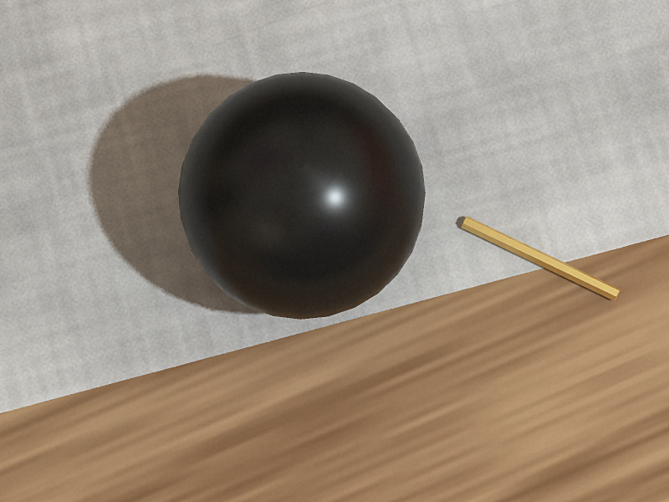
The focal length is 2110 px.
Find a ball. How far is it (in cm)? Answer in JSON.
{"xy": [302, 196], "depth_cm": 53.7}
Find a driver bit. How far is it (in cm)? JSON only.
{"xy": [540, 258], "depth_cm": 59.6}
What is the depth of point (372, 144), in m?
0.546
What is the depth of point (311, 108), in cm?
54.5
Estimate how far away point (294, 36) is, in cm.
61.7
